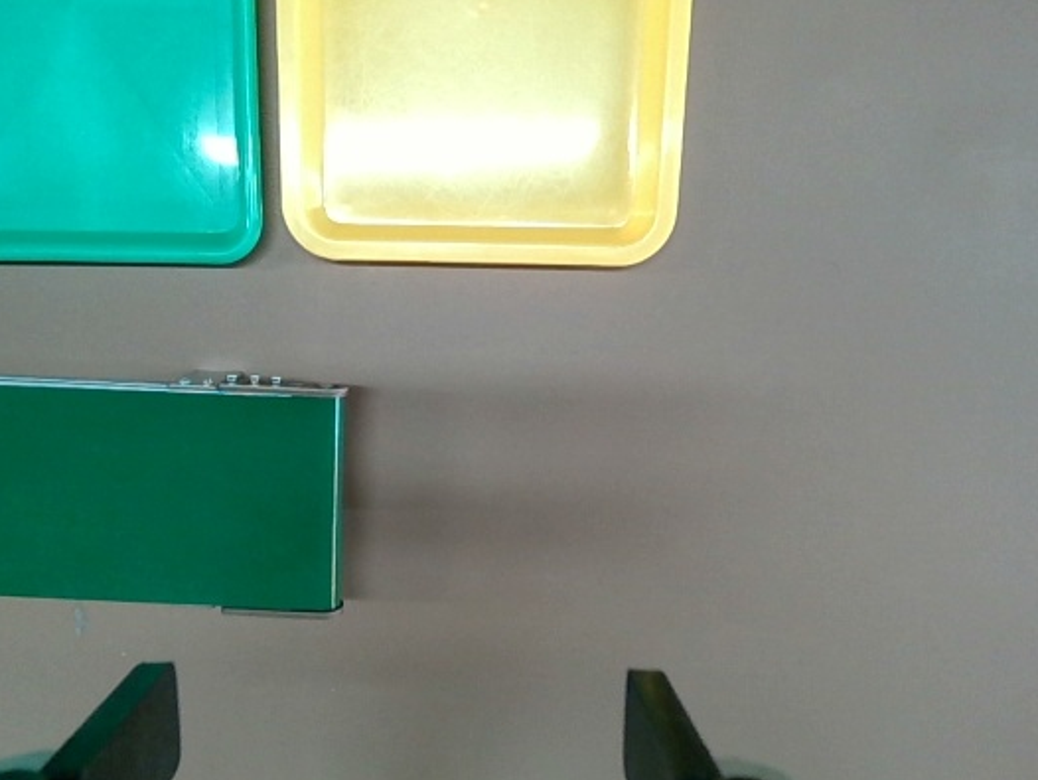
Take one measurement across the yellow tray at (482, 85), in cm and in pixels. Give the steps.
Physical size: about 26.4 cm
Opposite edges: (281, 99), (683, 99)
Size in pixels = 683 - 281 = 402 px
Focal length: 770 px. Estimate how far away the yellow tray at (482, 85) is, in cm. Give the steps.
Depth = focal length * physical size / size in pixels = 770 * 26.4 / 402 = 50.6 cm
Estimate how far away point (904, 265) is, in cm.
53.9
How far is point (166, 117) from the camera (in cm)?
52.0
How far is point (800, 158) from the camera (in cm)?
52.5
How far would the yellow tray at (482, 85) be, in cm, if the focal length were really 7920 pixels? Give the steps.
Depth = focal length * physical size / size in pixels = 7920 * 26.4 / 402 = 520.1 cm
